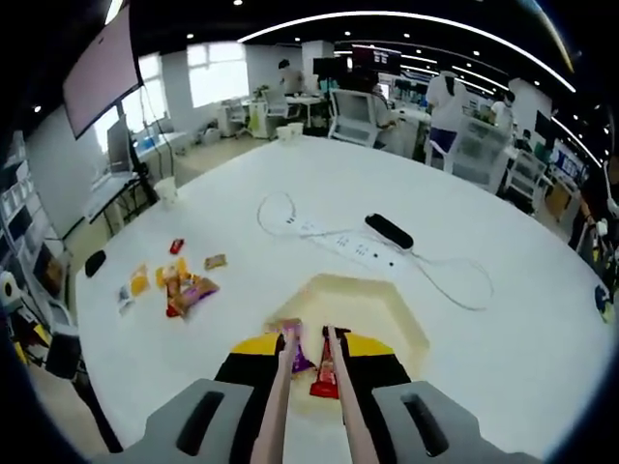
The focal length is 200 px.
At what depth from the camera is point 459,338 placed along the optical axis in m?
0.235

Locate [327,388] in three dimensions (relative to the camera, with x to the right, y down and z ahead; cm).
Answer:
(1.7, 17.5, 19.6)

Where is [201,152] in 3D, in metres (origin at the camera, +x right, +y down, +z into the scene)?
(-2.235, -1.761, 3.432)

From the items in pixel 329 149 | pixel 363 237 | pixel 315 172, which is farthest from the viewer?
pixel 329 149

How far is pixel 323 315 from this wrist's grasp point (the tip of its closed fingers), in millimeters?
165

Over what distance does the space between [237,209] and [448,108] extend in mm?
2072

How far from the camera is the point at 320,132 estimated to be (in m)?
3.353

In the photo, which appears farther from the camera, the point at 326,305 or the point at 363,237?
the point at 363,237

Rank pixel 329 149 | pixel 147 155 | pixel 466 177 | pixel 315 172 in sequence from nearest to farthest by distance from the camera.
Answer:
1. pixel 315 172
2. pixel 329 149
3. pixel 466 177
4. pixel 147 155

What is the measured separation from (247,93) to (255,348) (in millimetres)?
5765

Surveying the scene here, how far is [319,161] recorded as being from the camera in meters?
0.697

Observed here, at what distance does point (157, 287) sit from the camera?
1.036 ft

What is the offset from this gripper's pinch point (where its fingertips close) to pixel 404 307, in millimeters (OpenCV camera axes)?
(120, 43, 135)

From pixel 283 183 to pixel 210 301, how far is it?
396mm

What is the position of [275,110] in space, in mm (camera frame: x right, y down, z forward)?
(-657, -2256, 3040)

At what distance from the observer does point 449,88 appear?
120.1 centimetres

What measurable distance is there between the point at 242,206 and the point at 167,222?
8.97 inches

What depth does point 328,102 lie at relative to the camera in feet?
10.664

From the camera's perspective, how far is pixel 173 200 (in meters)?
0.512

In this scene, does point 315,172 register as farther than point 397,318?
Yes

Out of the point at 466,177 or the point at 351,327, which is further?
the point at 466,177

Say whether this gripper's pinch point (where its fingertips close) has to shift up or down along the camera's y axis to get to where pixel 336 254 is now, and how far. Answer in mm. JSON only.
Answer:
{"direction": "up", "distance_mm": 28}

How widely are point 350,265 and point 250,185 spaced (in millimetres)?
403

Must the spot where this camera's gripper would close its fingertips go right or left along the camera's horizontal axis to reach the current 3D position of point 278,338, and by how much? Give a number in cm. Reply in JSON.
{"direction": "left", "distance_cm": 2.9}

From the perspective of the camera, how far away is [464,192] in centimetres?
56.6

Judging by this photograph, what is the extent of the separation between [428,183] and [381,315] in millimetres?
529

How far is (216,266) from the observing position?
1.172 ft
